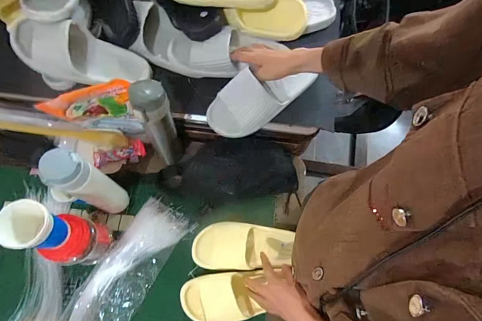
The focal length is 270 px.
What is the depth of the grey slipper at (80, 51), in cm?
54.4
